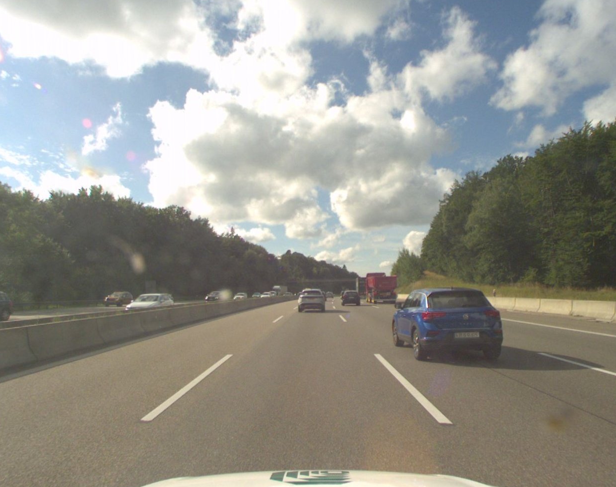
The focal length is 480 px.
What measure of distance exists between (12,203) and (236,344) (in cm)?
5238

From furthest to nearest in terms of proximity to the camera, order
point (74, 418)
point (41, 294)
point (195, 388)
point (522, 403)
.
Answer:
point (41, 294), point (195, 388), point (522, 403), point (74, 418)

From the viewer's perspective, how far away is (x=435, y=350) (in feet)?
28.7

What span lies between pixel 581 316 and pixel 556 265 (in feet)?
147

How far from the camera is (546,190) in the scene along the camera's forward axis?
6712 centimetres

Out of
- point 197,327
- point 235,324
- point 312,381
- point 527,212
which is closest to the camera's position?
point 312,381

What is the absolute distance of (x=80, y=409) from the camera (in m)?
6.25

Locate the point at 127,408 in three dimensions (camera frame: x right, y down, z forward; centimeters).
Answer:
(-239, 218, 624)

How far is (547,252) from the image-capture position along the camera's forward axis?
69.6 meters

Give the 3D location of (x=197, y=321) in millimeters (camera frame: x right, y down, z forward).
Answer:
(-5809, 4090, 25112)

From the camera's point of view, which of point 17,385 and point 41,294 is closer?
point 17,385

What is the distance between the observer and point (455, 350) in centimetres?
853

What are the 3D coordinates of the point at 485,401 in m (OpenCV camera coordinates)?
(2.37, 2.10, 6.32)

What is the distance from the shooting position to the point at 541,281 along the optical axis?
220ft

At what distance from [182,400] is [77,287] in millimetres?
64950

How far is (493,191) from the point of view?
75.9 meters

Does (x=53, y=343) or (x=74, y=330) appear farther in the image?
(x=74, y=330)

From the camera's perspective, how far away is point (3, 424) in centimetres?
554

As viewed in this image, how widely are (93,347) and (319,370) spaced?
7.48 meters

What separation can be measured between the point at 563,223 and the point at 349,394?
63.3m

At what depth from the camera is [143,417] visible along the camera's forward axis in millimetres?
5732

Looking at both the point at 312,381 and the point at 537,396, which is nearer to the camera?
the point at 537,396

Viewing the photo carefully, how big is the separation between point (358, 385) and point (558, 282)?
58929mm
